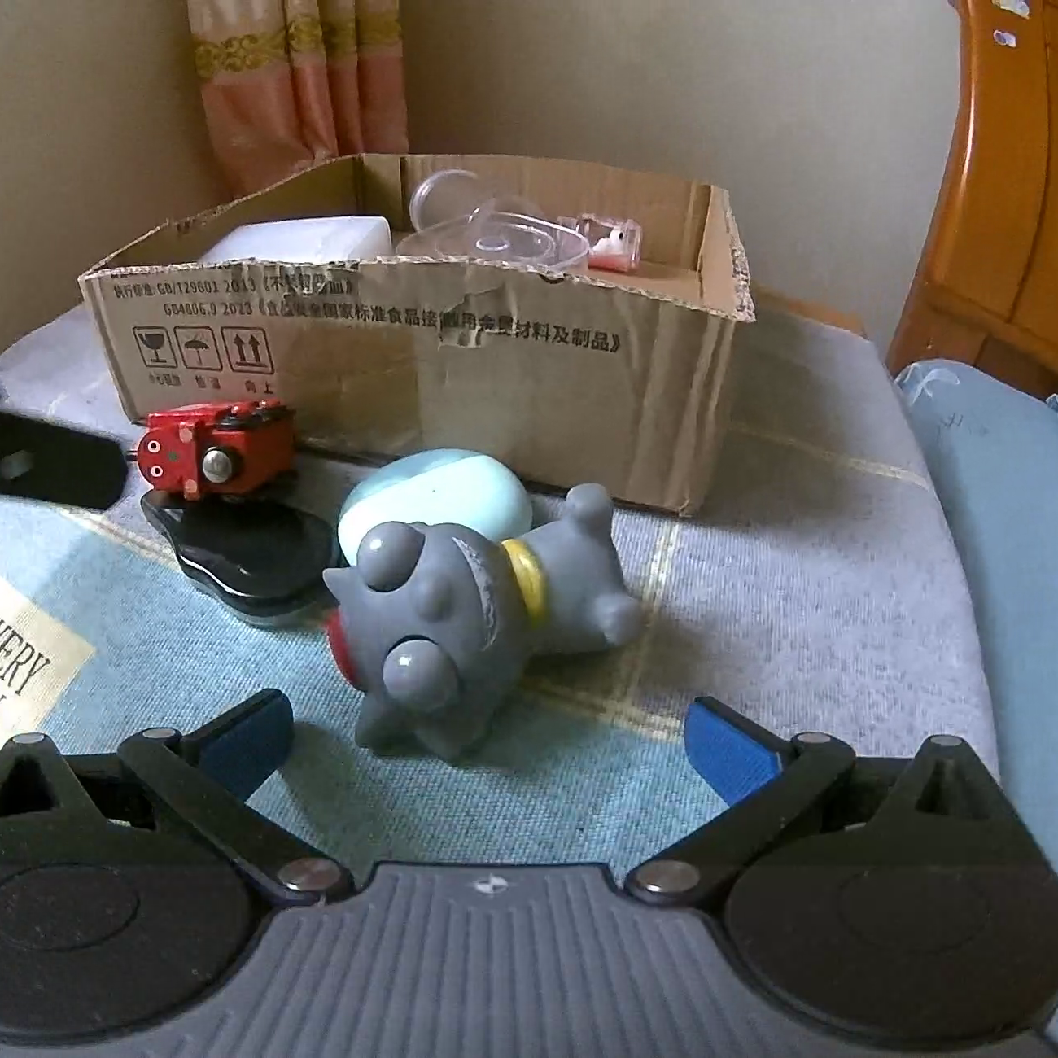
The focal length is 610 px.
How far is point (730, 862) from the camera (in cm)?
5.8
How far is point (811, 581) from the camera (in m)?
0.185
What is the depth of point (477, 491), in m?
0.180
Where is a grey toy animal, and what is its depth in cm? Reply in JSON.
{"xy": [436, 626], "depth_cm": 12.8}
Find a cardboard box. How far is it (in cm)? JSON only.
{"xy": [594, 376], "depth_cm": 16.9}
